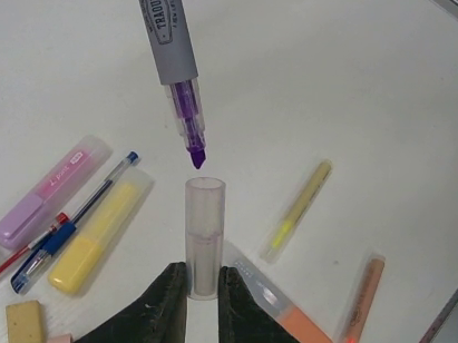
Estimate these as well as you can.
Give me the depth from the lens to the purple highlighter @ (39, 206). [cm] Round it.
33 cm.
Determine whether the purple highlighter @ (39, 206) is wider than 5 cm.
No.
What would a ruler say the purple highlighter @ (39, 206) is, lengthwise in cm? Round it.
12 cm.
